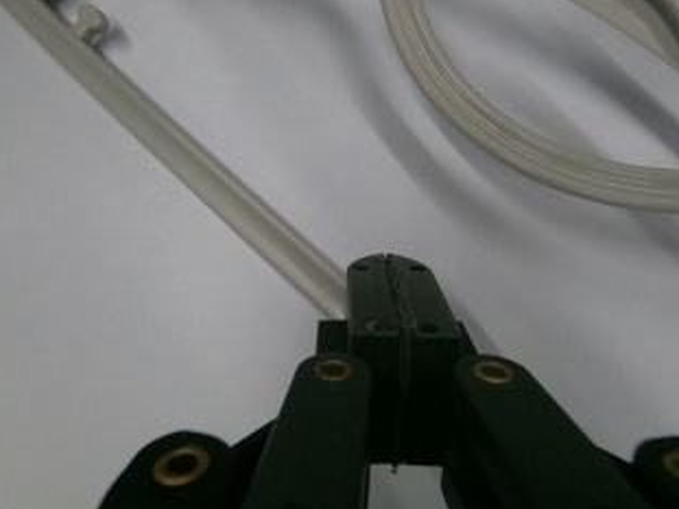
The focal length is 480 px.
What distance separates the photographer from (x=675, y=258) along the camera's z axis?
0.401ft

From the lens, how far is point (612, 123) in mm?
139

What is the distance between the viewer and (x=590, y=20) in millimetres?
155

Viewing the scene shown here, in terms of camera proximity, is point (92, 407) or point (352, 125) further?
point (352, 125)

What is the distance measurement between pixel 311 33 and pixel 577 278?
0.120 m

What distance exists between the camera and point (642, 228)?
0.417 ft

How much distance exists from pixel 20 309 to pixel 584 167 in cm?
15.0

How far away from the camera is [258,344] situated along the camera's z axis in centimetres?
12.1

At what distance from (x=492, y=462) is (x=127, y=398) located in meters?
0.091

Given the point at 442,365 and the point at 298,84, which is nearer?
the point at 442,365

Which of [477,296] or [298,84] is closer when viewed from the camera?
[477,296]

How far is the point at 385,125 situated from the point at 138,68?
0.091 metres

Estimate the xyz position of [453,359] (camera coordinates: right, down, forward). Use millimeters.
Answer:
(18, 17, 75)

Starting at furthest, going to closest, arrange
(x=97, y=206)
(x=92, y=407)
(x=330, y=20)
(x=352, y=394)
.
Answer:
(x=330, y=20) → (x=97, y=206) → (x=92, y=407) → (x=352, y=394)

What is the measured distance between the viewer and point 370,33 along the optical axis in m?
0.167

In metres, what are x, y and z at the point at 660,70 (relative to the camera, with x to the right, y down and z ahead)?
(0.096, -0.055, 0.142)

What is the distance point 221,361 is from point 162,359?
1.5cm

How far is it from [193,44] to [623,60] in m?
0.143

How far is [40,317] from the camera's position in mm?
130

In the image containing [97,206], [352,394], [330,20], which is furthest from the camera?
[330,20]

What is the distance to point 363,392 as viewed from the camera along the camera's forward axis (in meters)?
0.065

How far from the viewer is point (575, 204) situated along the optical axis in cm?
13.3

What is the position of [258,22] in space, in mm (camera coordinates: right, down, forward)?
(-29, -83, 171)
